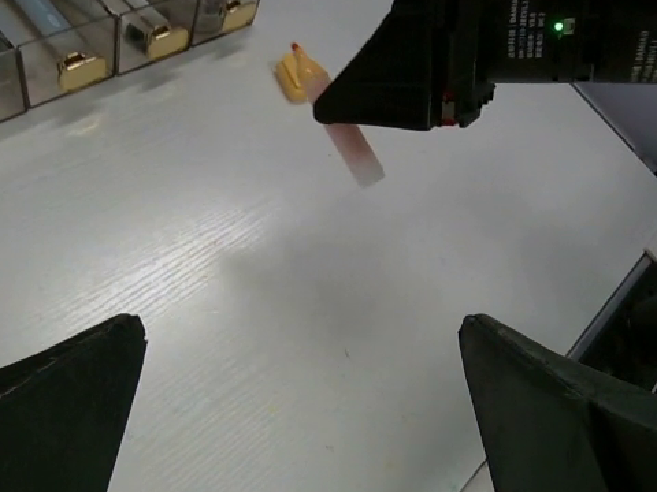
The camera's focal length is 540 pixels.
Range to the spot at (x=445, y=276)? Use centimetres. No need to be exact.
Answer:
49 centimeters.
The spot at (x=556, y=371) and the spot at (x=493, y=75): which one is nearer to the camera?
Answer:
The spot at (x=556, y=371).
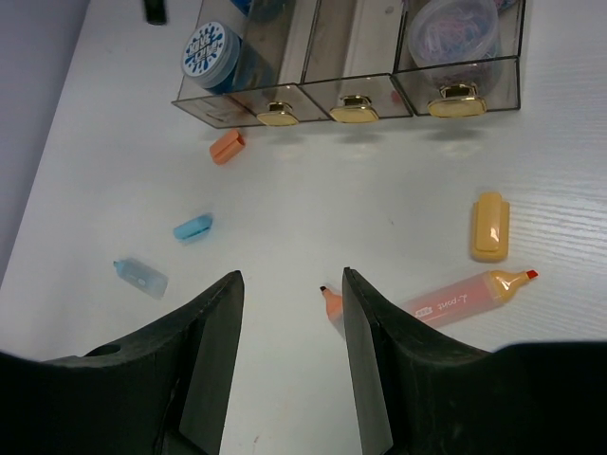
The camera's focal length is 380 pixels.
Range to the spot at (x=158, y=181)? Use centimetres. No need to be exact.
Answer:
48 centimeters.
The spot at (x=463, y=128) and the spot at (x=303, y=134): which one is nearer to the camera?
Answer:
The spot at (x=463, y=128).
